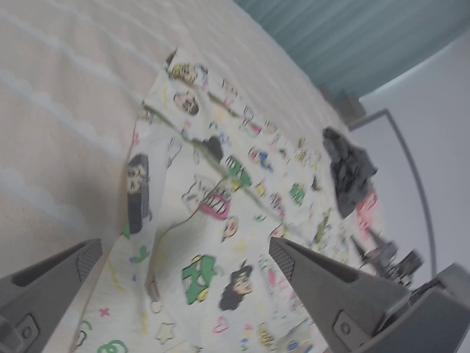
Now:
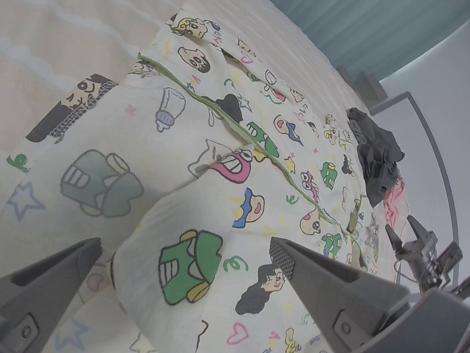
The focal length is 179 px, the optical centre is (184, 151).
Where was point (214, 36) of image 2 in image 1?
[203, 81]
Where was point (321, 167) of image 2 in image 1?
[290, 188]
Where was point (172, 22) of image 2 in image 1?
[168, 66]
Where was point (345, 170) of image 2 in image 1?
[313, 188]
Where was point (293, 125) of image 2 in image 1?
[265, 155]
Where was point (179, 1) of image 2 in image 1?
[174, 40]
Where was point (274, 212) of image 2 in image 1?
[246, 228]
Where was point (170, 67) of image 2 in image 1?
[167, 114]
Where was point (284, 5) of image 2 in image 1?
[270, 26]
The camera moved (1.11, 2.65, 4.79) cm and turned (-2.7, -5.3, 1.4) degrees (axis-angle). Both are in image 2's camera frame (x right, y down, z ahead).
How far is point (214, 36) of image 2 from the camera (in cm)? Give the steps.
Same point in image 1: (203, 81)
Lens distortion: too large to triangulate
Depth ≈ 20.7 cm
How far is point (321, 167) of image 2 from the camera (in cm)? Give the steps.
Same point in image 1: (290, 188)
Lens distortion: too large to triangulate
Depth ≈ 24.9 cm
